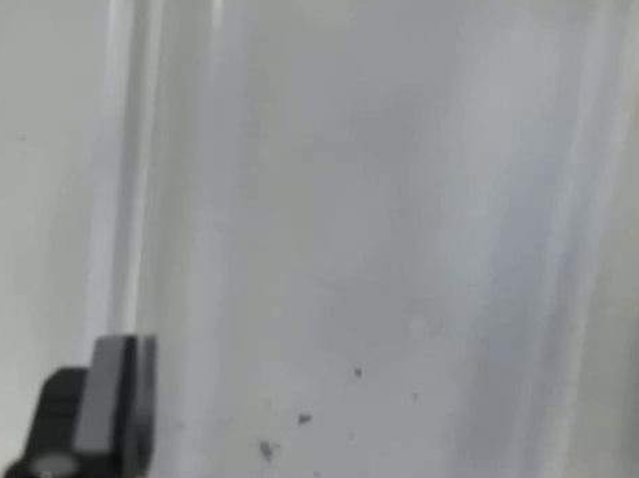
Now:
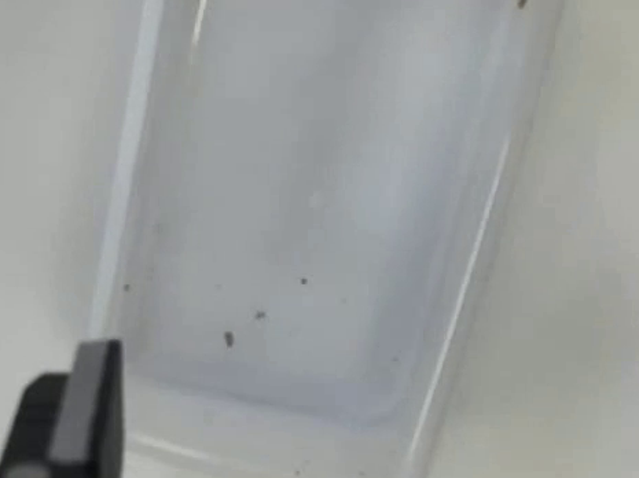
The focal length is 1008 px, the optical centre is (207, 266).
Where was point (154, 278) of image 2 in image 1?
[164, 376]
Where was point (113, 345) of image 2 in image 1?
on the gripper
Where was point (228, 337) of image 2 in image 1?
[265, 448]
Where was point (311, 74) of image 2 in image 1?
[352, 99]
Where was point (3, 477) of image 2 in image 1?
on the gripper
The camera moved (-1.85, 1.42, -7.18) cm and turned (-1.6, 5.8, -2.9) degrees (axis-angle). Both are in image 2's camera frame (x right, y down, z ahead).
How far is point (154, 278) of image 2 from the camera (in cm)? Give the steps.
Same point in image 1: (164, 376)
Lens distortion: small
Corrected for the turn = (164, 376) rotated by (1.6, -5.8, 2.9) degrees = (56, 344)
Disparity in x = 56 - 154 = -98 px
Pixels from centre = 56 - 207 = -151 px
Depth = (focal length * move right - pixels from centre * move ahead) / disparity = (1008 * (-1.85) - (-151) * (-7.18)) / (-98) = (-1864.8 - 1084.18) / (-98) = -2948.98 / (-98) = 30.1 cm
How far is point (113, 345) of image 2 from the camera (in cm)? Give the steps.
Same point in image 1: it moves with the camera, so can't triangulate
Depth by eye ≈ 15.3 cm
